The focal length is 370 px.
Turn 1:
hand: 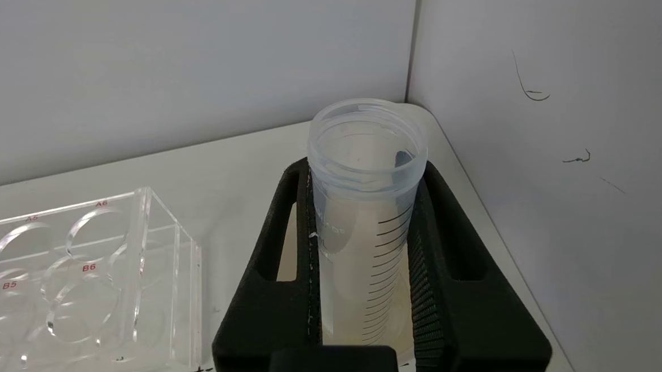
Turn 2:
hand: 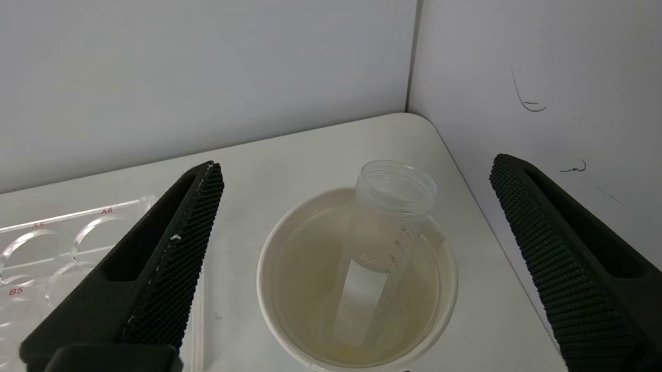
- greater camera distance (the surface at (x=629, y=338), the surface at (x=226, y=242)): the surface at (x=226, y=242)
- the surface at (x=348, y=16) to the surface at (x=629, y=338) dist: 24.9 cm
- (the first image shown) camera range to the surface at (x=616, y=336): 15.8 cm
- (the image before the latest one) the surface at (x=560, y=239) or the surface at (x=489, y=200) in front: the surface at (x=560, y=239)
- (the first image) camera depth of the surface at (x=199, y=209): 26.8 cm
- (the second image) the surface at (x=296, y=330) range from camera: 14.0 cm
